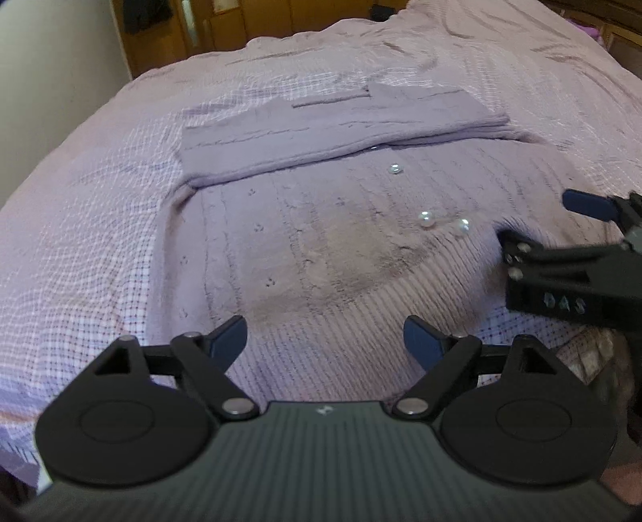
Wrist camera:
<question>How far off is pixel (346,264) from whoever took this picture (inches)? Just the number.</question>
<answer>8.6</answer>
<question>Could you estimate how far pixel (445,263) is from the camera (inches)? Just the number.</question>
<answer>7.3</answer>
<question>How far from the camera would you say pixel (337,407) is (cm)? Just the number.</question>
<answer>6.1</answer>
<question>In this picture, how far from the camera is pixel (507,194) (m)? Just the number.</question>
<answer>0.241</answer>
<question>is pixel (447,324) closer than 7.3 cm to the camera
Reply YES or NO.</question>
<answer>NO</answer>
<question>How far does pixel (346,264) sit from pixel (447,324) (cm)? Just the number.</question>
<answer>8.5</answer>
